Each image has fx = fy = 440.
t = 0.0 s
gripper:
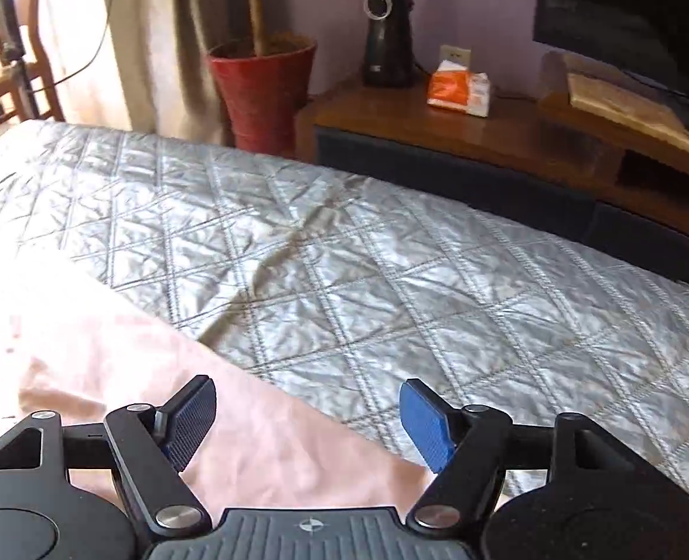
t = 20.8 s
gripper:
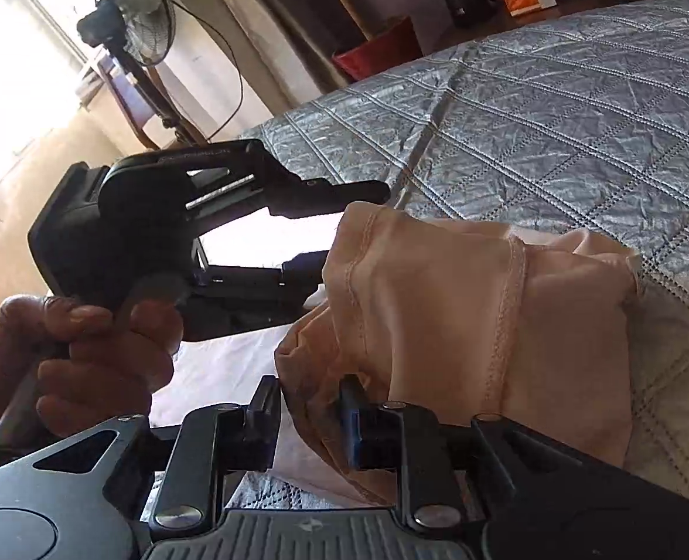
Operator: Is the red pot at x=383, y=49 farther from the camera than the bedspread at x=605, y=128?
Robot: Yes
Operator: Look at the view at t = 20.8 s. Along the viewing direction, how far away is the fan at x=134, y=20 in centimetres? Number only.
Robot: 105.1
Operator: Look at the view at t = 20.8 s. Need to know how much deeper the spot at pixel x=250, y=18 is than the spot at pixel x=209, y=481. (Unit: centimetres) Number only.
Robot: 108.6
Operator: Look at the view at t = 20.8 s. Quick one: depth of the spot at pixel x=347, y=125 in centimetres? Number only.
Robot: 52.5
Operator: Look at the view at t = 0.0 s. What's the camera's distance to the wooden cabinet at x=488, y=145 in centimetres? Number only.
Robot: 73.2
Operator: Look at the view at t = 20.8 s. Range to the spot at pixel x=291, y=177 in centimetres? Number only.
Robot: 20.5
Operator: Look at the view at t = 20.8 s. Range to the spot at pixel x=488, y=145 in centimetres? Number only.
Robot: 31.7
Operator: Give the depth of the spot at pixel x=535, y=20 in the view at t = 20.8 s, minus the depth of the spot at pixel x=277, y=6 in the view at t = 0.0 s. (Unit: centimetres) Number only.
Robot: -30.5
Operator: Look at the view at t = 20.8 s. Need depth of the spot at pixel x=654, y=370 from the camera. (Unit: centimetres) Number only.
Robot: 14.0
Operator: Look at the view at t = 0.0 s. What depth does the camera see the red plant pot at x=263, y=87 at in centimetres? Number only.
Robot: 86.0
